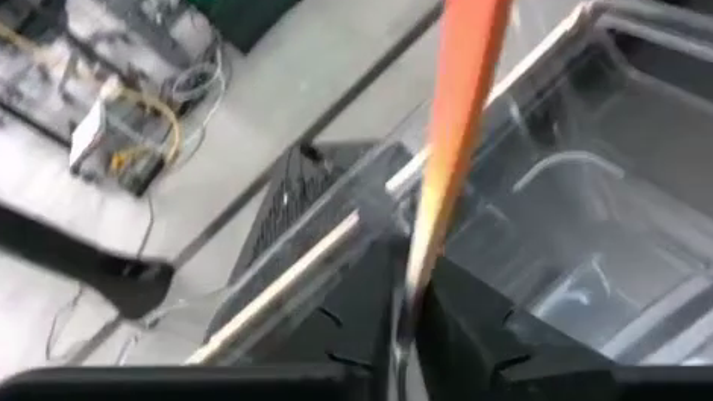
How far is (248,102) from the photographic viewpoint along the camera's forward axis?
6.788 ft

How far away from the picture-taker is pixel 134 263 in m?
1.827

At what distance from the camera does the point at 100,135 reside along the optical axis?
2392 millimetres

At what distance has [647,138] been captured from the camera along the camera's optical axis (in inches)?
9.84

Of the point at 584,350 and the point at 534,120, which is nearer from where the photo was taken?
the point at 584,350

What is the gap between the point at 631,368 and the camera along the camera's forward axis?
36mm

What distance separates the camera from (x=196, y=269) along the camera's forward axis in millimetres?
1738

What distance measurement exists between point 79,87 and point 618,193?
3.115 m

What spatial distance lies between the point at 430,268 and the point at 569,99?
23.4 centimetres

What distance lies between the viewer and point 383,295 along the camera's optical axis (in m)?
0.080

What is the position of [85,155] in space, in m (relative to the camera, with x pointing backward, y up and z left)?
(-2.394, 0.221, 1.334)

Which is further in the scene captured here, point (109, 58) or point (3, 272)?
point (109, 58)

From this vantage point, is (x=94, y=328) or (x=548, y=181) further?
(x=94, y=328)

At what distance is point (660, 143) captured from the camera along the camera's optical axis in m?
0.245

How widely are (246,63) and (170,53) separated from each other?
0.469m

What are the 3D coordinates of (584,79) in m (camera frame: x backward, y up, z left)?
(-0.285, 0.071, -0.134)

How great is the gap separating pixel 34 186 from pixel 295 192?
286.3 cm
